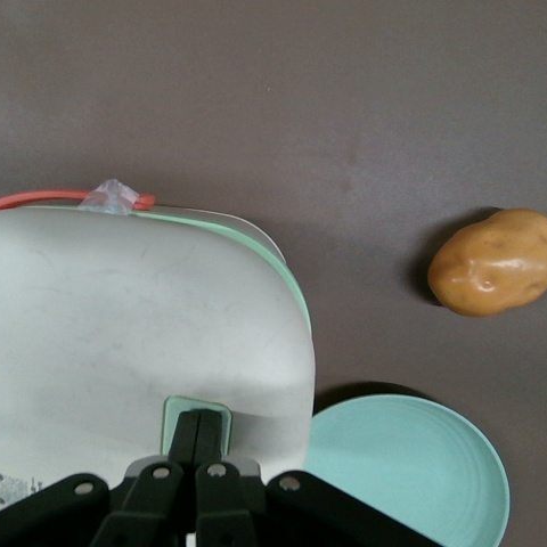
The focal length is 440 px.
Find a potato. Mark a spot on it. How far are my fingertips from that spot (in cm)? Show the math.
Where the fingertips would meet: pixel (204, 425), depth ≈ 15.5 cm
Potato: pixel (495, 260), depth ≈ 29.2 cm
Forward = object depth - fingertip depth = 29.2 - 15.5 = 13.7 cm
Right of the fingertips ≈ 18.6 cm
Down from the fingertips ≈ -6.3 cm
Straight-line distance = √(forward² + right² + down²) = √(13.7² + 18.6² + (-6.3)²) = 23.9 cm
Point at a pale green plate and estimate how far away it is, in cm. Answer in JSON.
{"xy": [408, 467], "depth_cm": 37.5}
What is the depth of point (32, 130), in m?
0.36
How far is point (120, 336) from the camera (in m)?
0.18
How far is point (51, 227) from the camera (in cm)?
18.8
